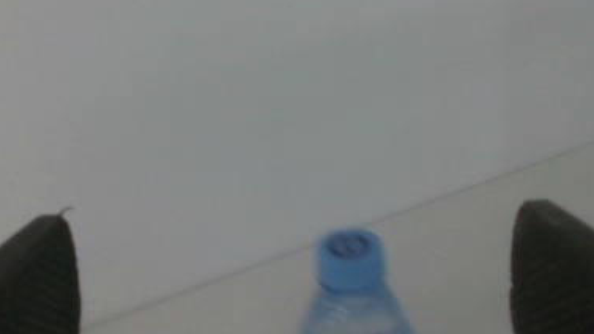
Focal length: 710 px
**Question:** vertical offset, wrist-cam image, gripper line to the bottle
**Answer:** down by 14.8 cm

**Question:** Exercise: find the lateral displacement from the fingertips to the bottle.
**Answer:** right by 3.5 cm

**Question:** How far past the fingertips, in the pointing direction, is the bottle?
**Answer:** 16.0 cm

